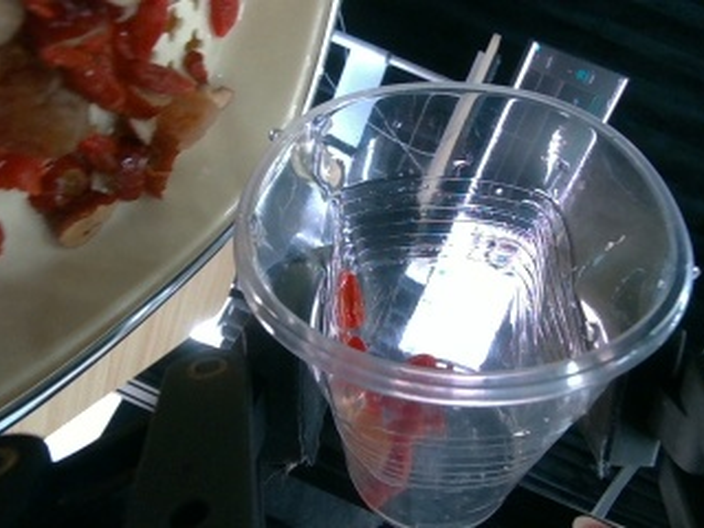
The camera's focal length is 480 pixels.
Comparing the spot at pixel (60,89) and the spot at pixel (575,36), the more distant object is the spot at pixel (575,36).
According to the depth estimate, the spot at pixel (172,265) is 12 cm from the camera.
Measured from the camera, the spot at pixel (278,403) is 8 cm away.
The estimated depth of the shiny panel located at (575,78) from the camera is 162 cm.
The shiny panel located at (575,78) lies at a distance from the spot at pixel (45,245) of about 186 cm.
